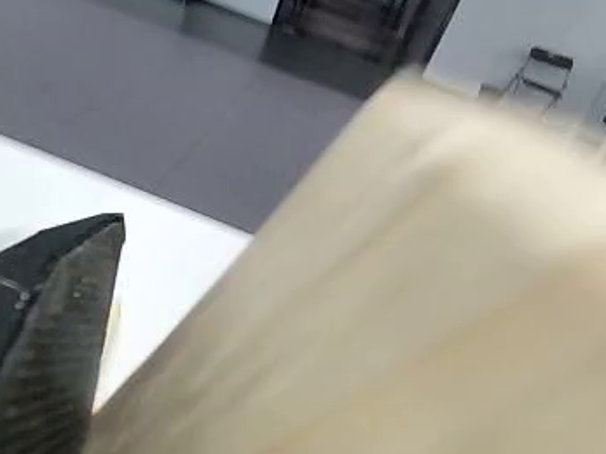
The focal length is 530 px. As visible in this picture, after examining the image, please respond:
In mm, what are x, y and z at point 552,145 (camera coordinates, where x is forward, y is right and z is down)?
(64, 28, -9)

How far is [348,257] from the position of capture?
0.067m

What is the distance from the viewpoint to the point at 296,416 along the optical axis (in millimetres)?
69

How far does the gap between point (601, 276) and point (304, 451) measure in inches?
1.50

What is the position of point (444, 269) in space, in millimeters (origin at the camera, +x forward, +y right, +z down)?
(56, 14, 4)

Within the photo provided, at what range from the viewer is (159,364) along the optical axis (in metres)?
0.086

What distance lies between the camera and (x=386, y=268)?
61 millimetres

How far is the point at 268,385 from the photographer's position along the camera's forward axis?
0.239 feet

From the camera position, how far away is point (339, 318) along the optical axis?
67 millimetres

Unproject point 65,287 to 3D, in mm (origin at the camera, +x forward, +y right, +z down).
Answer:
(74, -35, 9)

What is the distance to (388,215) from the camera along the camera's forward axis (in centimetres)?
6.3

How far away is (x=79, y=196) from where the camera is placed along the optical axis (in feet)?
1.416

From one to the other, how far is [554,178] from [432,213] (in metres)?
0.012

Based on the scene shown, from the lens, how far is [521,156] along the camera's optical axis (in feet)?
0.195

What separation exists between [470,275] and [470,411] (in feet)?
0.042

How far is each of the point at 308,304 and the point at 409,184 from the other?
2.1 cm
